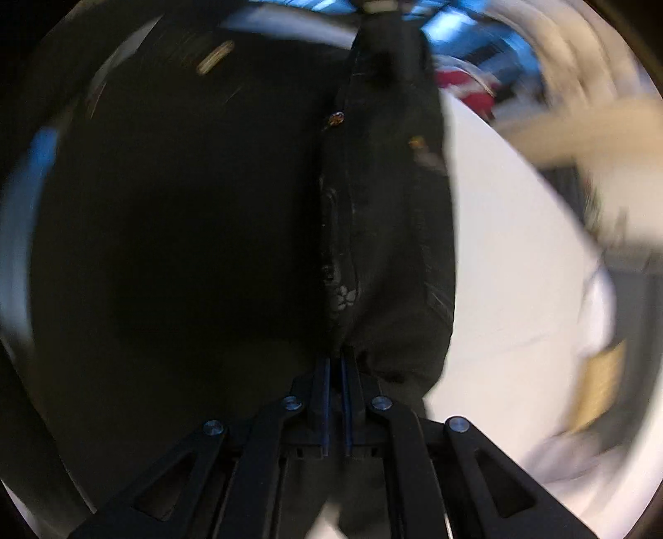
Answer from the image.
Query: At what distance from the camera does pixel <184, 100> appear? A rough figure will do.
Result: Close to 0.11m.
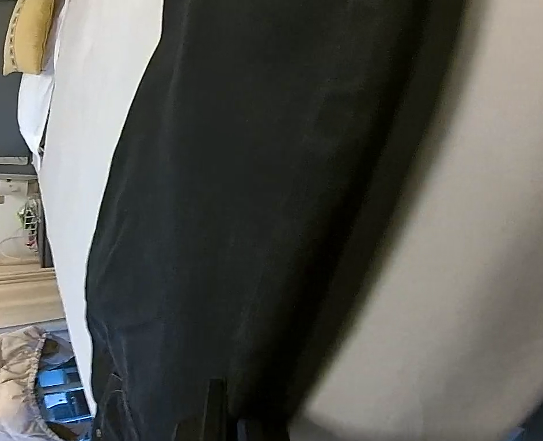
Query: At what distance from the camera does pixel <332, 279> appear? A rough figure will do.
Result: Close to 0.11m.
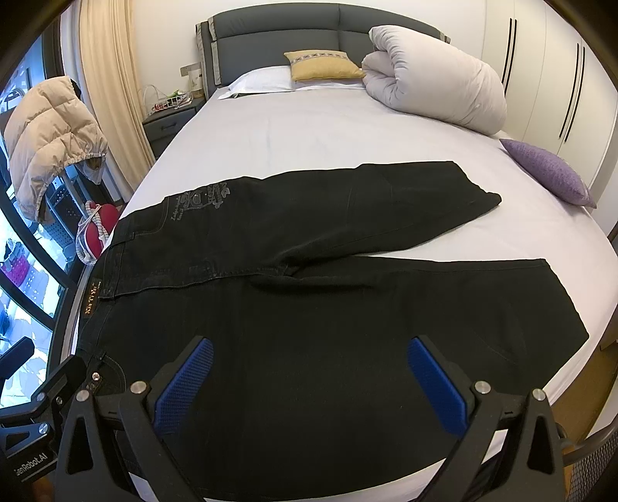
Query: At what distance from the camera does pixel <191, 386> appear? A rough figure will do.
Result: Close to 0.08m.
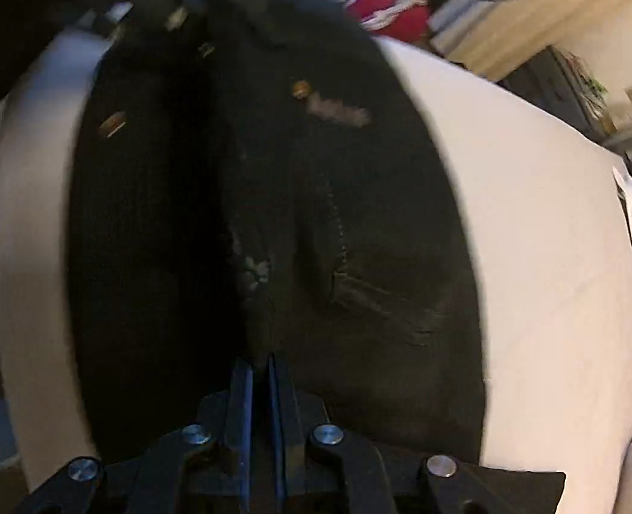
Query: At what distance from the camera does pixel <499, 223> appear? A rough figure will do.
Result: Close to 0.35m.
